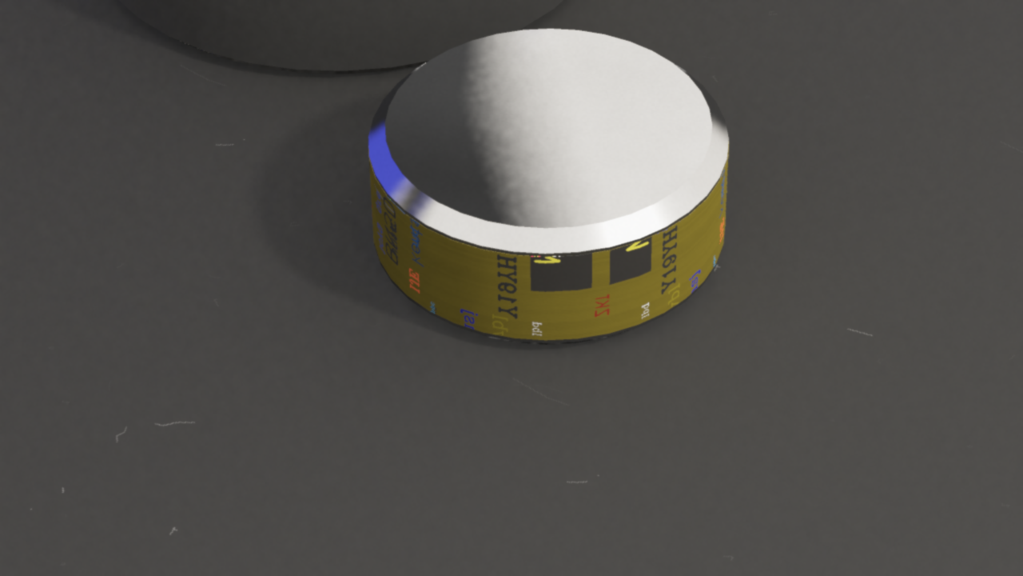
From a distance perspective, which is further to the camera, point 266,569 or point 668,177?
point 668,177

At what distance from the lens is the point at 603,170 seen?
0.68m

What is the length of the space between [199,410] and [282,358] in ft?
0.08

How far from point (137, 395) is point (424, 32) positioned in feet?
0.46

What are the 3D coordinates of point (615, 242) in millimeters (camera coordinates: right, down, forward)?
(24, -10, 664)

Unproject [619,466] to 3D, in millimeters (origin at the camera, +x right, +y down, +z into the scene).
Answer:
(24, 40, 654)

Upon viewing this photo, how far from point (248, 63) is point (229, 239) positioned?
0.228ft

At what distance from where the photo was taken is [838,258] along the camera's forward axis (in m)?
0.71

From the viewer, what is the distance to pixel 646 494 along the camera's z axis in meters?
0.65

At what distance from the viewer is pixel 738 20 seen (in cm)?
78.3

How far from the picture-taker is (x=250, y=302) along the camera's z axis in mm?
698

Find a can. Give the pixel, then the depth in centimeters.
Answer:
(548, 186), 67.4 centimeters

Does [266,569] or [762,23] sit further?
[762,23]

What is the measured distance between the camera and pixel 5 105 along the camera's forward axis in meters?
0.76

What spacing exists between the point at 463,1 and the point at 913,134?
120 millimetres

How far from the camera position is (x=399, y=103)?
0.70 m

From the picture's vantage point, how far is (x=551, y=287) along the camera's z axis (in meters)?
0.67

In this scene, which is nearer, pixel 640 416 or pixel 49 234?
pixel 640 416
